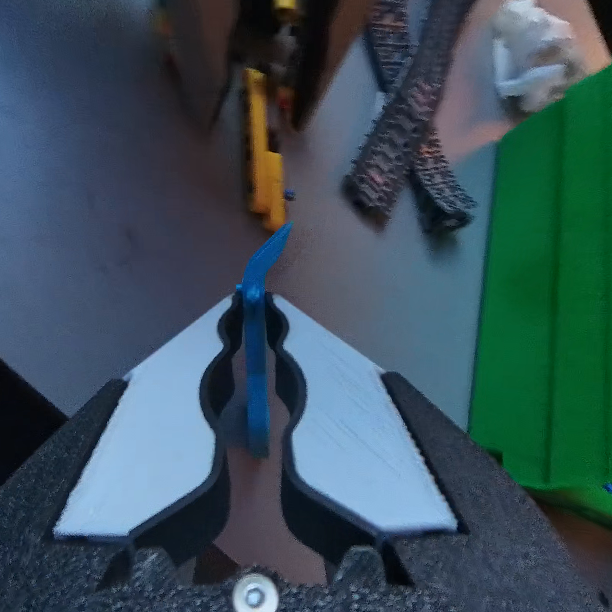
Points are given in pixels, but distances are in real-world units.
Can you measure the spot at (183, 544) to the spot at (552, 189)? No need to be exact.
33 cm
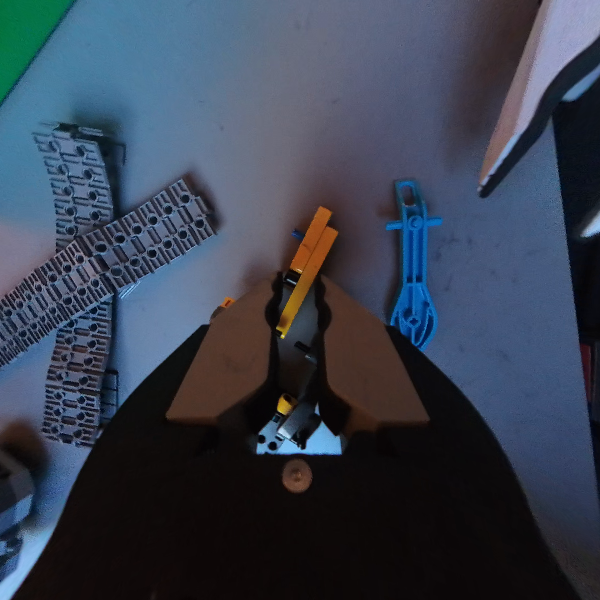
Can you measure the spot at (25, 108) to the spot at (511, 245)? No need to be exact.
30 cm
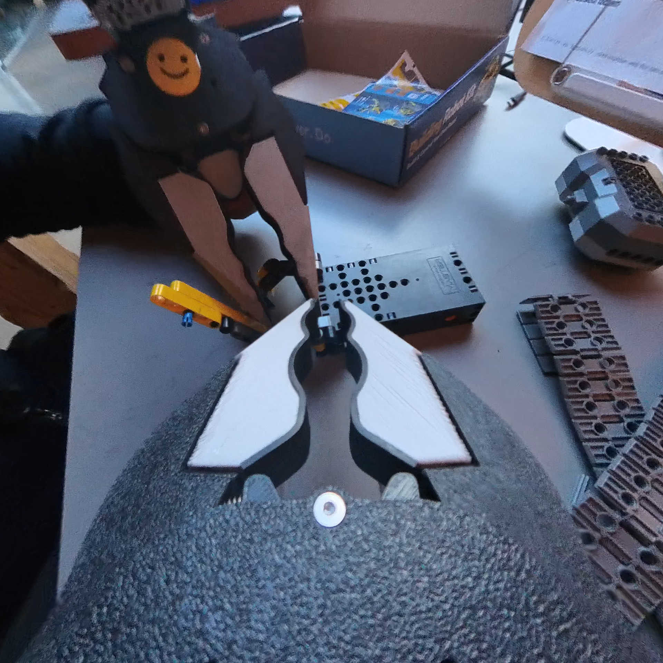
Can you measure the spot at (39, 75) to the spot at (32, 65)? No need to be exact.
47 cm
